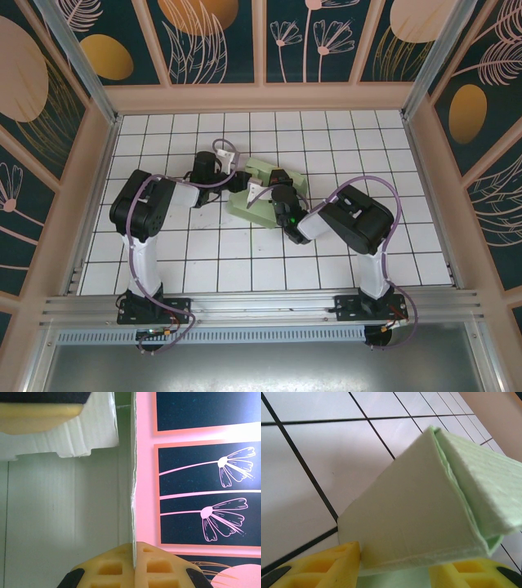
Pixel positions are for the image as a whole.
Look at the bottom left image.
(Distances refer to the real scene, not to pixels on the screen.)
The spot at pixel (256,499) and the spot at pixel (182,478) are 8.3 inches apart.
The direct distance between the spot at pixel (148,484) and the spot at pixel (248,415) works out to 11.5 inches.
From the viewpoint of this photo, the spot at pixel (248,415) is 14.8 inches away.
